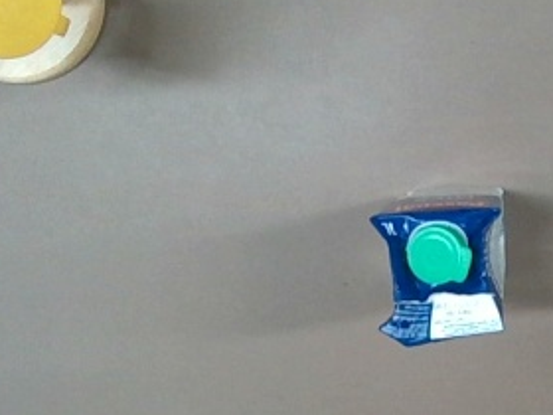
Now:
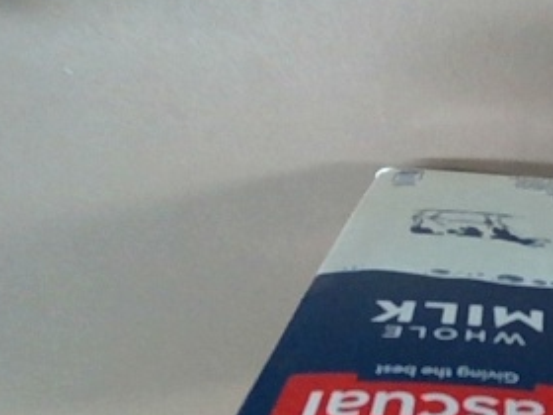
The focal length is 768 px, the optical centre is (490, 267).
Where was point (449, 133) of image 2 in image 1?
[428, 130]
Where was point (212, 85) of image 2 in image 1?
[302, 112]
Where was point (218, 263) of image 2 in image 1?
[304, 212]
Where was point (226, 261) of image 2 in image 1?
[308, 210]
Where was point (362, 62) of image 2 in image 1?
[380, 95]
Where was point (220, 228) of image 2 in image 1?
[305, 191]
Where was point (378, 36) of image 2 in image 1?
[388, 81]
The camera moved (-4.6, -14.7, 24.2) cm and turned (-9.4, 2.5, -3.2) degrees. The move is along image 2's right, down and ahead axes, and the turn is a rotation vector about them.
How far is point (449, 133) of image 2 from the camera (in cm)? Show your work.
Same point in image 1: (428, 130)
Lens distortion: small
Corrected for the turn = (428, 130) rotated by (9.4, -2.5, 3.2) degrees = (402, -11)
Parallax in y = -11 − 133 = -144 px
Pixels from centre = -11 − 267 = -278 px
Depth = (focal length × move down − pixels from centre × move ahead) / parallax = (768 × (-14.7) − (-278) × 24.2) / (-144) = (-11289.6 − (-6727.6)) / (-144) = -4562 / (-144) = 31.7 cm
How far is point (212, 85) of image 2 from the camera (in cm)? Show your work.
Same point in image 1: (302, 112)
Lens distortion: small
Corrected for the turn = (302, 112) rotated by (9.4, -2.5, 3.2) degrees = (269, -40)
Parallax in y = -40 − 85 = -125 px
Pixels from centre = -40 − 267 = -307 px
Depth = (focal length × move down − pixels from centre × move ahead) / parallax = (768 × (-14.7) − (-307) × 24.2) / (-125) = (-11289.6 − (-7429.4)) / (-125) = -3860.2 / (-125) = 30.9 cm
